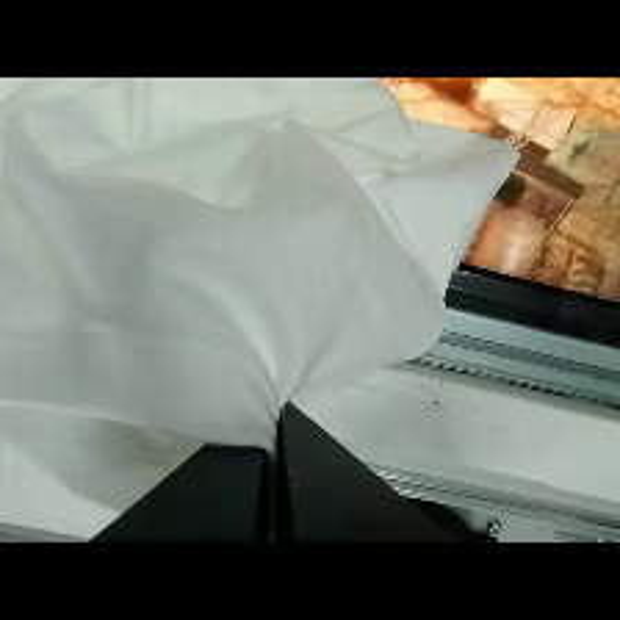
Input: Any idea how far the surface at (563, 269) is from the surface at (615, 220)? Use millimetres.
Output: approx 34 mm
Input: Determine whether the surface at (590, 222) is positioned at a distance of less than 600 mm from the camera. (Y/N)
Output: Y
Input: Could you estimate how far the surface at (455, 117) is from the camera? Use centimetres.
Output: I'd estimate 31.4 cm.
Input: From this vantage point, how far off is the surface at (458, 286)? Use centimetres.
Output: Around 35.2 cm.
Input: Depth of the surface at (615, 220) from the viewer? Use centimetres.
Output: Depth: 33.0 cm.
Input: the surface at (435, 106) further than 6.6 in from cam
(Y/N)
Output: Y
